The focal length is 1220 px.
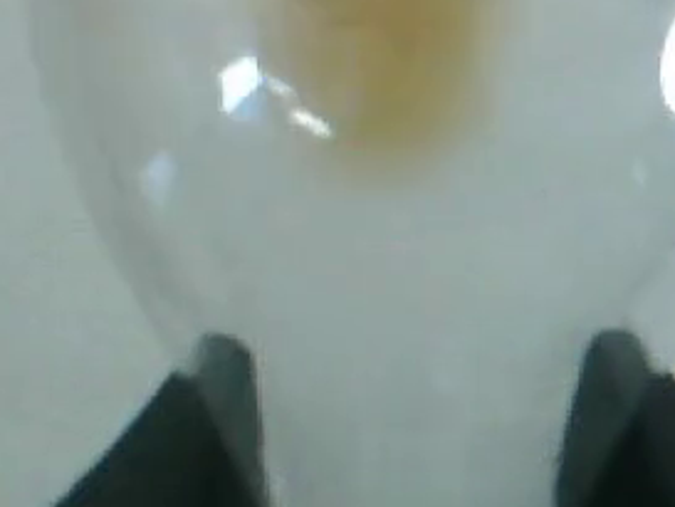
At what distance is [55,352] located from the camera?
24.1 centimetres

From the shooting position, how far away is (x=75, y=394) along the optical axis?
0.796 ft

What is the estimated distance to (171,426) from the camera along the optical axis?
0.101 meters

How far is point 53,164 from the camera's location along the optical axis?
0.779 feet

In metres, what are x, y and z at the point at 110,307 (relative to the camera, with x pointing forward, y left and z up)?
(0.242, 0.044, -0.010)

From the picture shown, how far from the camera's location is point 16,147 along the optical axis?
23.6 cm

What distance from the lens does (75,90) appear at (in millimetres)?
232

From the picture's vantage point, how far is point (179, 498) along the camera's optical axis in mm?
91

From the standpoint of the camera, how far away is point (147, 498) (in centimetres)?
9.1

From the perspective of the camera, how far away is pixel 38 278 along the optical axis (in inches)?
9.43
